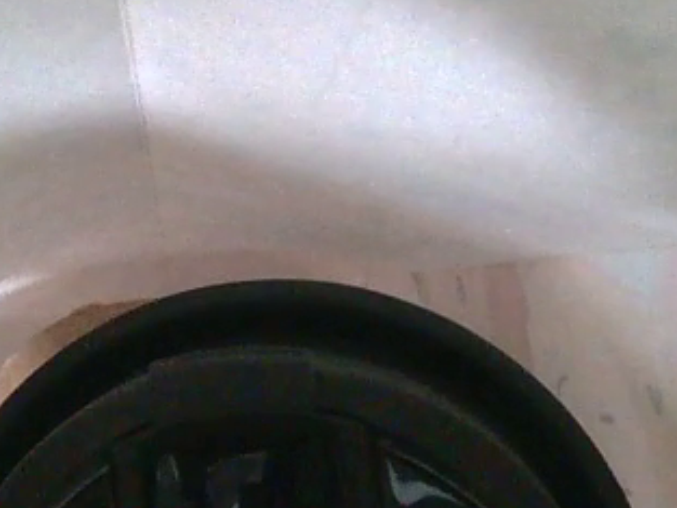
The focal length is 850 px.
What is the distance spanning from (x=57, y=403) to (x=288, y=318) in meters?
0.027

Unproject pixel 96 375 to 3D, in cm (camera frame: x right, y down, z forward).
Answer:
(-2.7, 1.3, 9.1)

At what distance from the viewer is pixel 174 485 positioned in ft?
0.259

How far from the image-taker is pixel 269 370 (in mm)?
80

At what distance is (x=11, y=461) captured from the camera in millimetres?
90

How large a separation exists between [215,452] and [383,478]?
16 millimetres

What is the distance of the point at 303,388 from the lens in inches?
3.16

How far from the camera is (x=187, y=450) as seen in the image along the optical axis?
79 millimetres

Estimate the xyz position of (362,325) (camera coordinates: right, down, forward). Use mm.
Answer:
(3, 8, 95)

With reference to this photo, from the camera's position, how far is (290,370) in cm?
8.0

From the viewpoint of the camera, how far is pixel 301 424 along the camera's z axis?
80 mm

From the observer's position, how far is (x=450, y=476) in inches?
3.15

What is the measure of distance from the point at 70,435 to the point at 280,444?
0.020 m

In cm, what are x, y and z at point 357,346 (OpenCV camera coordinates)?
(0.2, 1.1, 9.5)

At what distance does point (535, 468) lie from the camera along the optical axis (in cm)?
9.4
